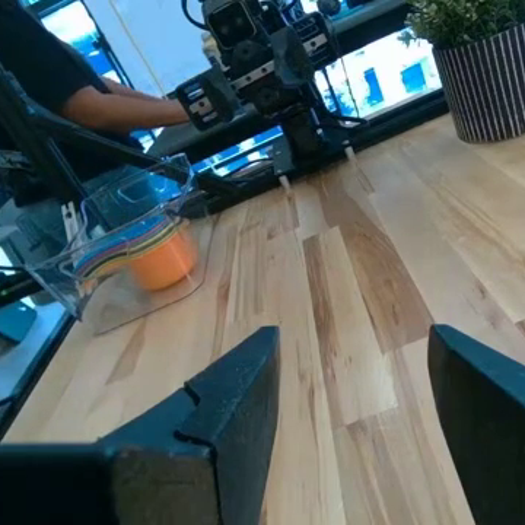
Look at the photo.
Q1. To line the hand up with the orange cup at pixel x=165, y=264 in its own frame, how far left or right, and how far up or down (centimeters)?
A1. Left: 17.5 centimeters, down: 12.5 centimeters.

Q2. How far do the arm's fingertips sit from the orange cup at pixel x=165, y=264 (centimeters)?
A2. About 44.4 centimeters.

